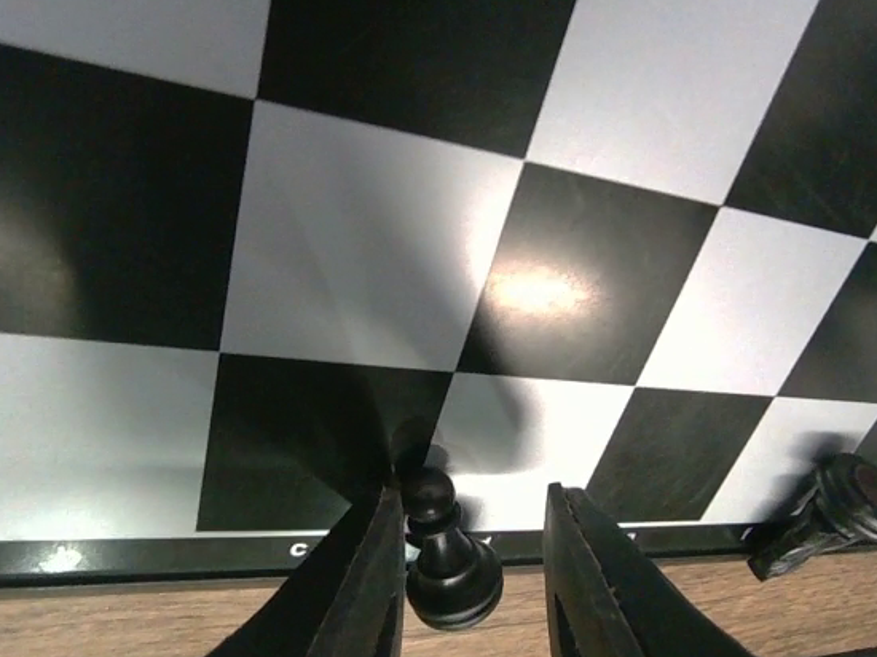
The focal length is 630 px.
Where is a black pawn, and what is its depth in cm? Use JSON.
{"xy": [456, 579], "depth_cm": 9.3}
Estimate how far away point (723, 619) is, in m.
0.188
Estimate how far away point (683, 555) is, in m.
0.131
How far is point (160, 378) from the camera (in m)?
0.077
